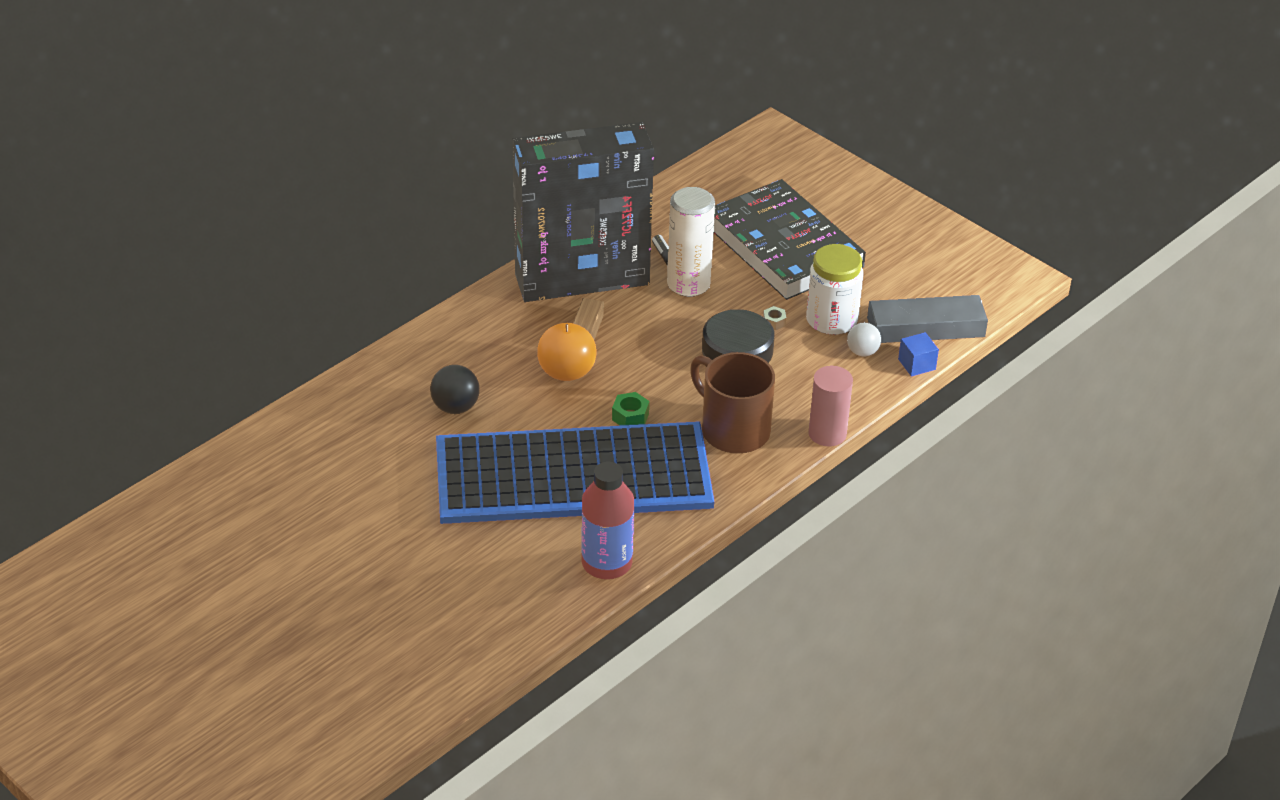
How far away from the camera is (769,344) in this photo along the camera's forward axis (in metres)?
2.647

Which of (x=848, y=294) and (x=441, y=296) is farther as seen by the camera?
(x=441, y=296)

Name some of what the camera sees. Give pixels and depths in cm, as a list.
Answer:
- battery (661, 247): 280.6 cm

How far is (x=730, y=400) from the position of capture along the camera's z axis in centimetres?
250.3

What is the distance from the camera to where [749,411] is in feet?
8.247

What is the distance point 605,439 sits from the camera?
254.5 centimetres

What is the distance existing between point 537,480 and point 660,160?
1594mm

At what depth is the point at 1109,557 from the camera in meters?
2.299

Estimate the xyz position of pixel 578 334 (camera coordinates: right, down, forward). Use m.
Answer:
(-0.071, -0.076, 2.607)

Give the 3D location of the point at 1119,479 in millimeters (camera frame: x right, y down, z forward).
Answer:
(469, 78, 2206)

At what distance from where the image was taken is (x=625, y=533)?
2.372 metres

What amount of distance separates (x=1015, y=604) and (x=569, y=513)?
1.759 feet

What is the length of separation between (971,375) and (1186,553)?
1137 mm

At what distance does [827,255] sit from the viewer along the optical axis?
8.750 ft

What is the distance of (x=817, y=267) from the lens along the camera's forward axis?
8.711 ft

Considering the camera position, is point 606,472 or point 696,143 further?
point 696,143

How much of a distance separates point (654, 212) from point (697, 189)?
19.0 centimetres

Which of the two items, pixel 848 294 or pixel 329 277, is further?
pixel 329 277
